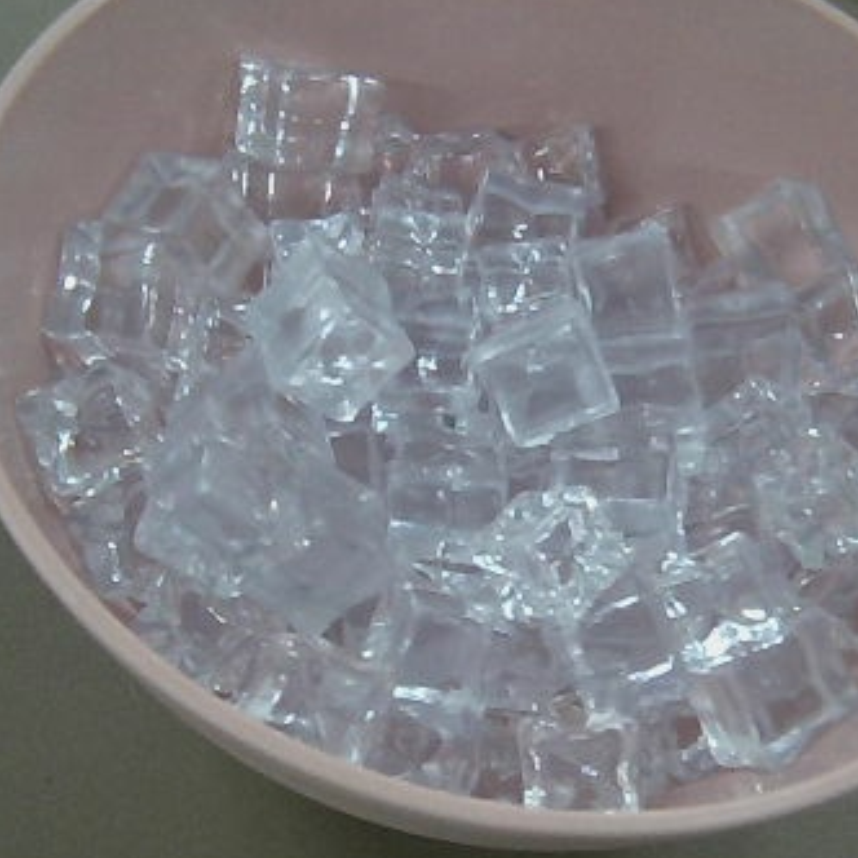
Width across the ice at (549, 383), please. A rough figure will do.
Answer:
1 in
How far does the ice at (549, 383) lie from the point of view of this shot? A rough figure will do.
Answer:
9 in
